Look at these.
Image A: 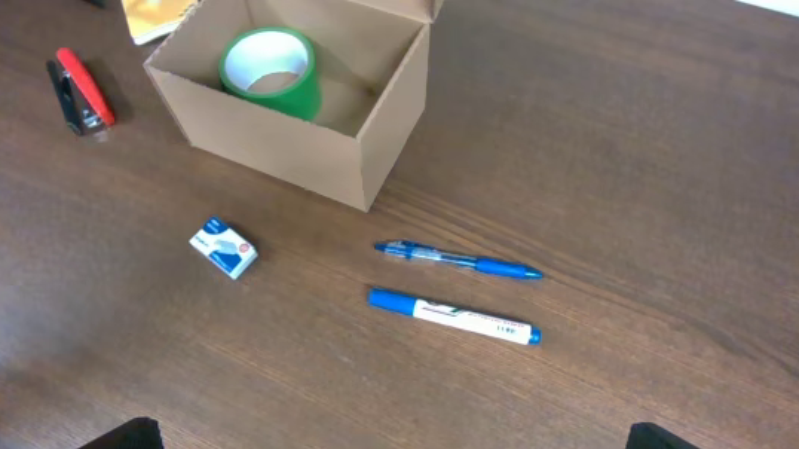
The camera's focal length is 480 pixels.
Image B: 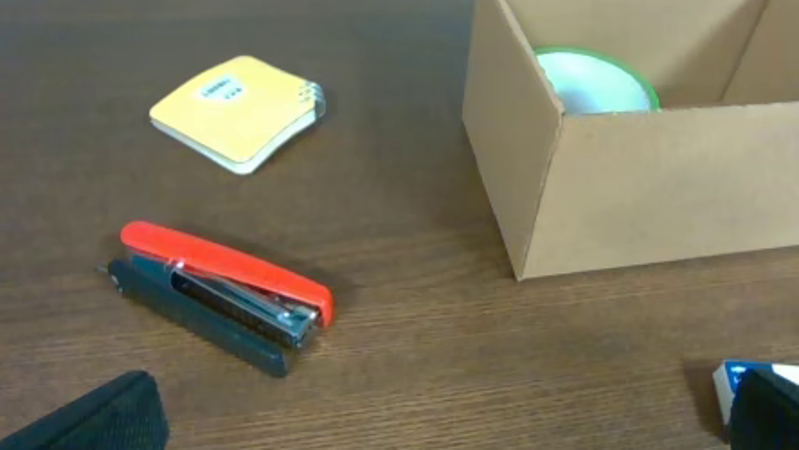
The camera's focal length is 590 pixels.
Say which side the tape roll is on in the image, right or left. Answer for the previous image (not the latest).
Left
